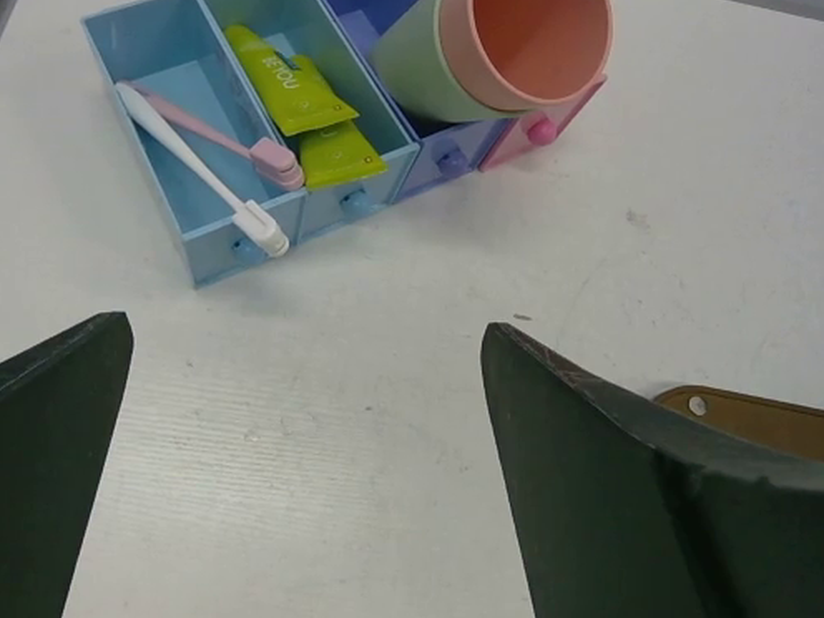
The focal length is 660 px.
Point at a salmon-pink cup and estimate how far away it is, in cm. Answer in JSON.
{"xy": [525, 19], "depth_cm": 36.9}
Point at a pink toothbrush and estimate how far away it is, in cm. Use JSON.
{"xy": [274, 163], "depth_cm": 34.6}
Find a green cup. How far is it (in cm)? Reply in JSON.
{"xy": [407, 58], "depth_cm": 36.7}
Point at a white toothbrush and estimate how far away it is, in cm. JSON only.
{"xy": [253, 221], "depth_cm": 33.4}
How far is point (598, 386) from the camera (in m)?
0.102
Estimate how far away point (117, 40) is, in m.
0.420
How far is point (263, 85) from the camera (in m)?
0.399
